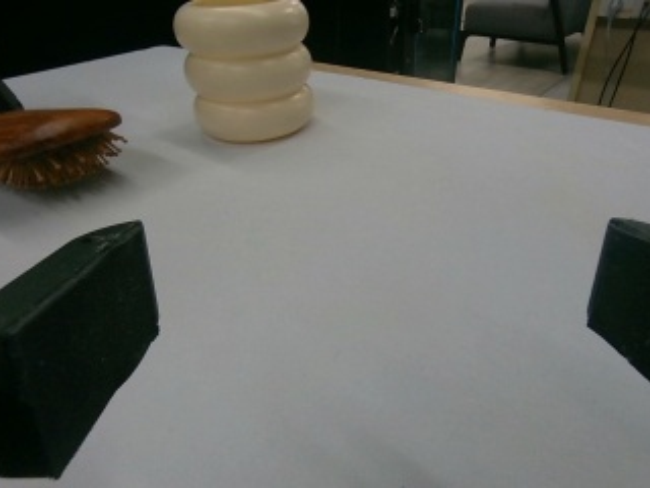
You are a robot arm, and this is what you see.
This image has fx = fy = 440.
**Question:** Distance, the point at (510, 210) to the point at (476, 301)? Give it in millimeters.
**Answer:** 86 mm

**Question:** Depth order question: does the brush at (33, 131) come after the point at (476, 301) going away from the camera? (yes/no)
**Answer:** yes

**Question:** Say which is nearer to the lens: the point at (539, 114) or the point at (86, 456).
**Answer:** the point at (86, 456)

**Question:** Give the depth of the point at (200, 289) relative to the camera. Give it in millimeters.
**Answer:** 215 mm

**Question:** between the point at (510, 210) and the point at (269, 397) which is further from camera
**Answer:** the point at (510, 210)

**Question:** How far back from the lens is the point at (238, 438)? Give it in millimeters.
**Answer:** 149 mm

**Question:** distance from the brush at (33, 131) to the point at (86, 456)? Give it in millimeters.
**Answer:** 204 mm

